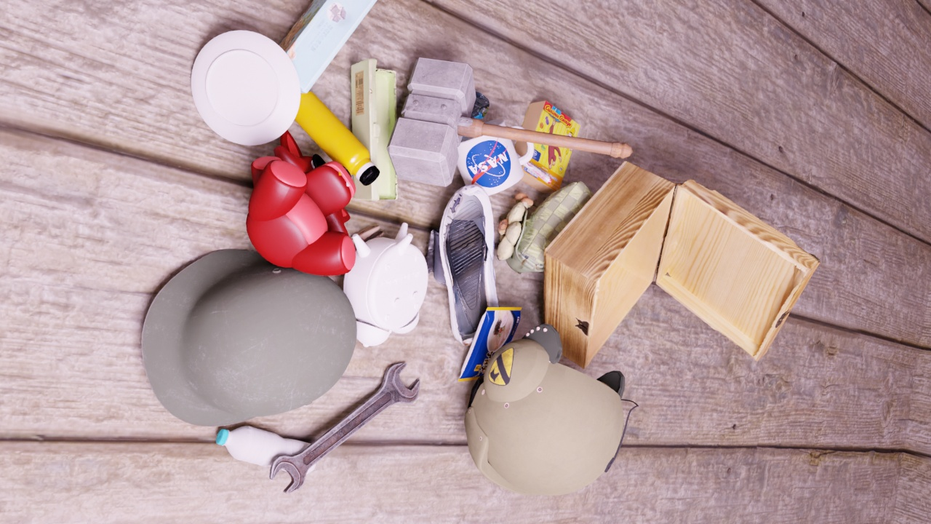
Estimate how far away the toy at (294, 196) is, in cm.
83.0
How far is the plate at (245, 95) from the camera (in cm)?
80.5
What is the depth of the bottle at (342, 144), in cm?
86.7
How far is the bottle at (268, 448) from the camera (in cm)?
88.4
